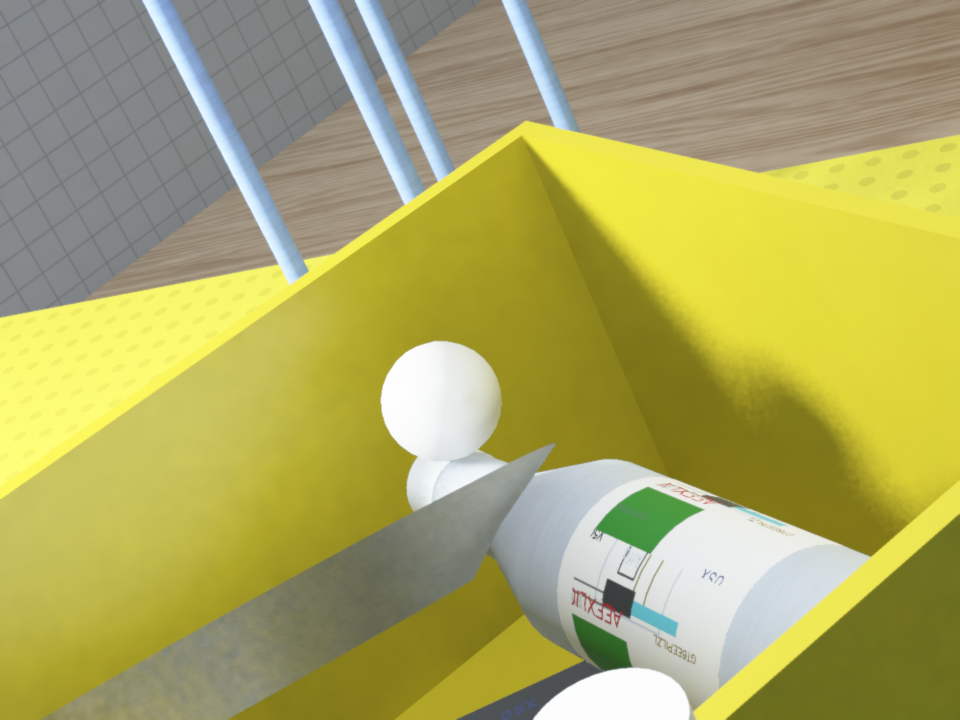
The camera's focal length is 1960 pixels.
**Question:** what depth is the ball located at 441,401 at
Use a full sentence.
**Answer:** The ball located at 441,401 sits 63.2 cm from the camera.

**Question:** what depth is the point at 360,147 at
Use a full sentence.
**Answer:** The point at 360,147 sits 340.1 cm from the camera.

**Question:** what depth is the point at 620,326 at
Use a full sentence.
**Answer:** The point at 620,326 sits 73.2 cm from the camera.

